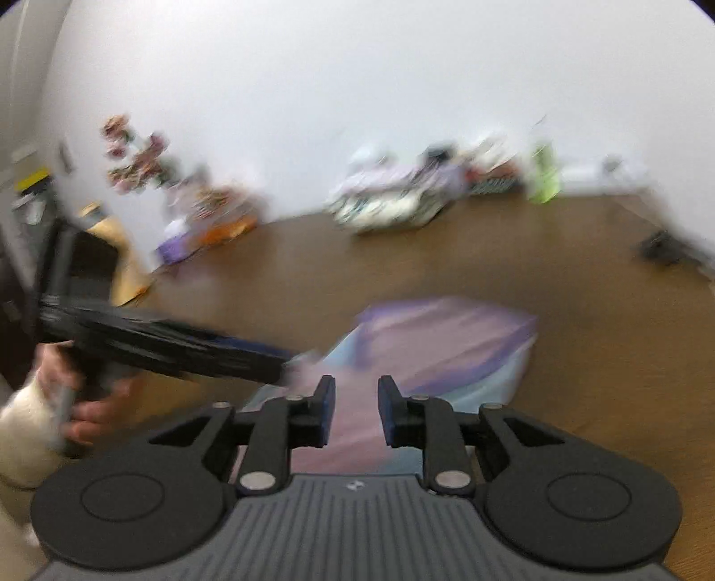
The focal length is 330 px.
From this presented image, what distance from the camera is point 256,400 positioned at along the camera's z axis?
243 millimetres

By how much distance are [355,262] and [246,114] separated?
2.032ft

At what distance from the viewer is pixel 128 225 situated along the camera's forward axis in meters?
0.895

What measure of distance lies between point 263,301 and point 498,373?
259mm

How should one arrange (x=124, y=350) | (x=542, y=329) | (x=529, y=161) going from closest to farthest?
(x=124, y=350) < (x=542, y=329) < (x=529, y=161)

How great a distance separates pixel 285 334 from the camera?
30.2cm

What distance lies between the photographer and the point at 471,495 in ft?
0.175

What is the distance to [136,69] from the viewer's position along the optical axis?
0.713m

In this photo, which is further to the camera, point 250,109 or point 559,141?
point 250,109

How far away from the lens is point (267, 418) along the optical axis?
0.084m

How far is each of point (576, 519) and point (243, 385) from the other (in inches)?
10.26

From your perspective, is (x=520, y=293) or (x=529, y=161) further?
(x=529, y=161)

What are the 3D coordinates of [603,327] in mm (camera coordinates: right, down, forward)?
(179, 15, 198)

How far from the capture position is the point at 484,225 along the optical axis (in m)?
0.356

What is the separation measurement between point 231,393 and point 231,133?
772mm

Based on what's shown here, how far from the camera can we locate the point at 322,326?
295 mm

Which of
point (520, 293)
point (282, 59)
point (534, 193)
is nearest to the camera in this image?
point (520, 293)

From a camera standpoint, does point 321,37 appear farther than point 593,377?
Yes

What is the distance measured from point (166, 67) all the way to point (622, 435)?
1191 millimetres

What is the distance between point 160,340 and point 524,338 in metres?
0.239

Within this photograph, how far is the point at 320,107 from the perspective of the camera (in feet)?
2.100

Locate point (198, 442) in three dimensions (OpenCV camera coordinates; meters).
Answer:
(-0.037, 0.031, 0.067)

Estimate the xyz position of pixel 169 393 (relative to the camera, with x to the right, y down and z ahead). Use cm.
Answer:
(-18.2, 8.4, 27.9)
